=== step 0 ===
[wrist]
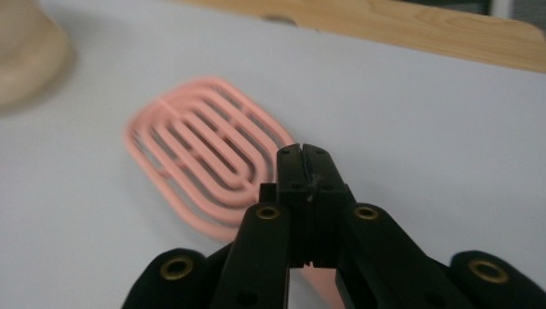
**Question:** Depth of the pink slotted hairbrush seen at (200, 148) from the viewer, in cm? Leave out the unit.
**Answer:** 15.6

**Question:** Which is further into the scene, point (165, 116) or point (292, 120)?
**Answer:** point (292, 120)

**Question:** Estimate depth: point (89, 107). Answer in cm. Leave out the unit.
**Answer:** 21.8

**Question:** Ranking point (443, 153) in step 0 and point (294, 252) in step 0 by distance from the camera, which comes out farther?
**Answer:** point (443, 153) in step 0

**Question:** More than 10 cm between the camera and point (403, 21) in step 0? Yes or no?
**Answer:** yes

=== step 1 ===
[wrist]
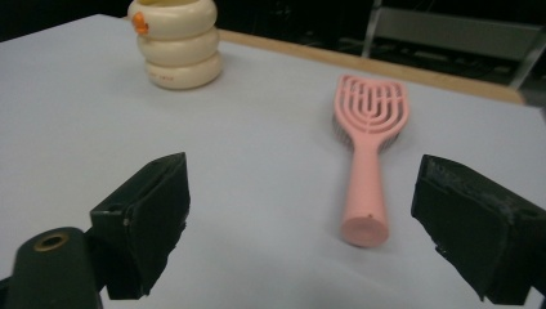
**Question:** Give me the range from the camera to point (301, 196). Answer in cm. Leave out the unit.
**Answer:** 23.5

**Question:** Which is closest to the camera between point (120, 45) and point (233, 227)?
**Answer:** point (233, 227)

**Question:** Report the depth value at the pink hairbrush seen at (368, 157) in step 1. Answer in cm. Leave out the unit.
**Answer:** 23.6

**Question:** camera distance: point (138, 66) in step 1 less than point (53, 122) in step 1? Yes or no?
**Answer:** no

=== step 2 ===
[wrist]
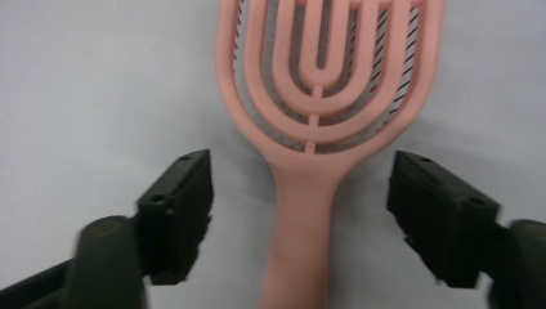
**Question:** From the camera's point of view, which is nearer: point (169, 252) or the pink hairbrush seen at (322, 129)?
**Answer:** point (169, 252)

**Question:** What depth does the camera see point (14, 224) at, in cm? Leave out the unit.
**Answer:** 12.8

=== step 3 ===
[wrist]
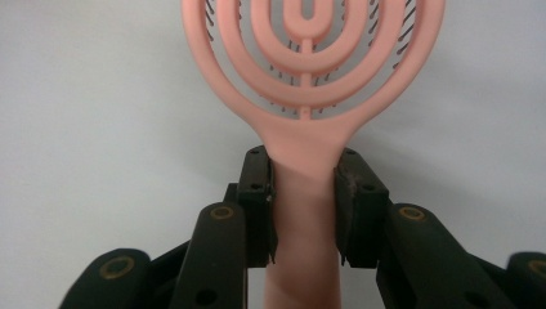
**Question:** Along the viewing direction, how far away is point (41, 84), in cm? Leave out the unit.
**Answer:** 15.6

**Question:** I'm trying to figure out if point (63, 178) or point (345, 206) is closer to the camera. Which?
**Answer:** point (345, 206)

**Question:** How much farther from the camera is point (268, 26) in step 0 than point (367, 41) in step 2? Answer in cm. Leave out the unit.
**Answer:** 16.4

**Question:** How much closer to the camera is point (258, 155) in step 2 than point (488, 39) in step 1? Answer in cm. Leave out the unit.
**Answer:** 123.7

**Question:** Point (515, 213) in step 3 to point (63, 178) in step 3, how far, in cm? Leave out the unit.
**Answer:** 22.4

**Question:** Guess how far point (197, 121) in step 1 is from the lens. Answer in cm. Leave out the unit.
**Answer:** 31.5

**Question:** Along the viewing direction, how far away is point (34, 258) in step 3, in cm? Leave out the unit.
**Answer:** 14.0

